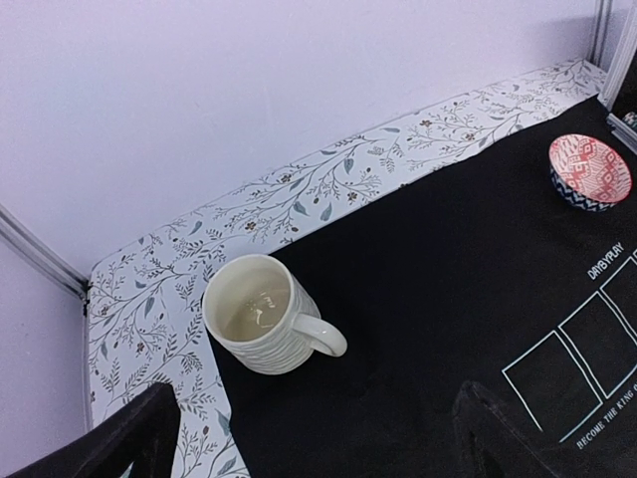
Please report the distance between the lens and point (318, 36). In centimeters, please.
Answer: 38.1 cm.
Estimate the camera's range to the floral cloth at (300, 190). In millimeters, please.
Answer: 473 mm.
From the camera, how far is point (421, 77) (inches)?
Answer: 18.8 in.
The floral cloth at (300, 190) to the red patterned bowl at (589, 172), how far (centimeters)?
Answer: 41.3 cm.
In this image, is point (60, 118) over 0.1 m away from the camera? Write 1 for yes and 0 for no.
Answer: 1
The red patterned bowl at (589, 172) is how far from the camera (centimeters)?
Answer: 35.2 cm.
